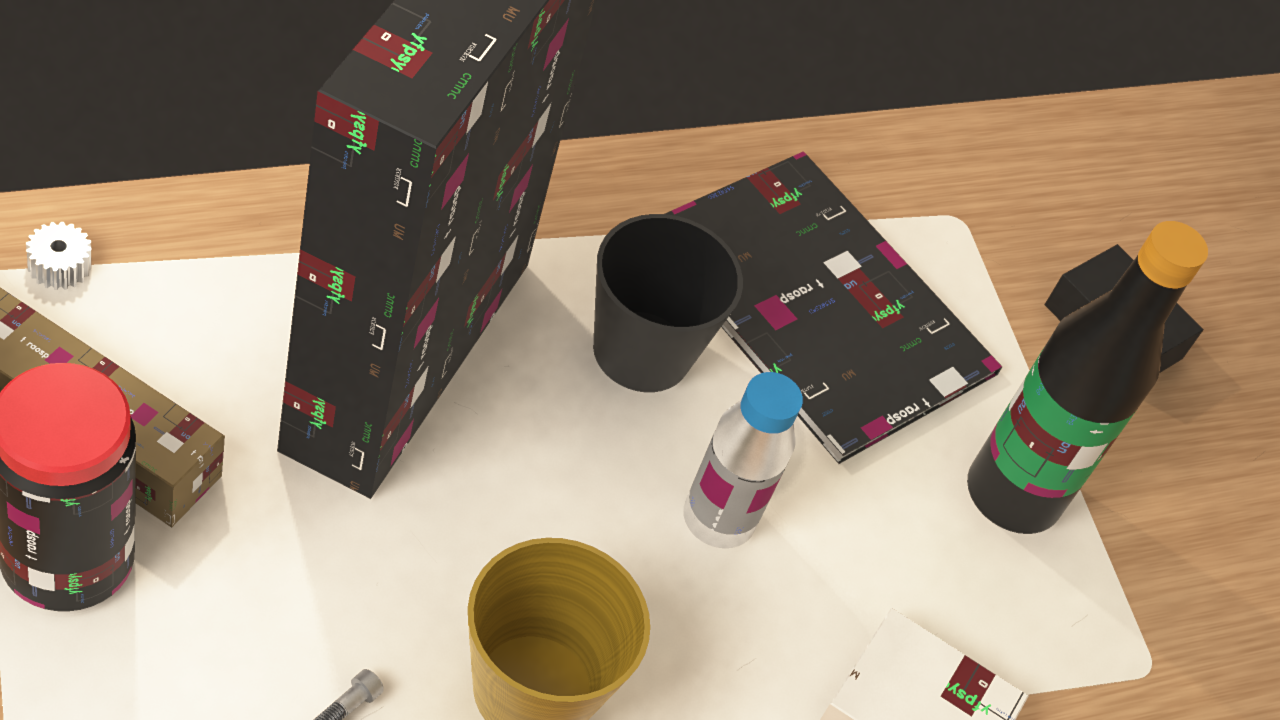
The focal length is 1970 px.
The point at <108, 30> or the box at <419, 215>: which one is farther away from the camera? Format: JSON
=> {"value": "point at <108, 30>"}
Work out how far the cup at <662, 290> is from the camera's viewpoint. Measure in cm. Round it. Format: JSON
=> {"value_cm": 117}
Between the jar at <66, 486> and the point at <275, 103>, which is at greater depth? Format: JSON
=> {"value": "point at <275, 103>"}
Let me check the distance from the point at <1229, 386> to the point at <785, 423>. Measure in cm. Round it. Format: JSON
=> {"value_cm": 38}
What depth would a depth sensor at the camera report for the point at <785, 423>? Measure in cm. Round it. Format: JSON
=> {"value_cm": 102}
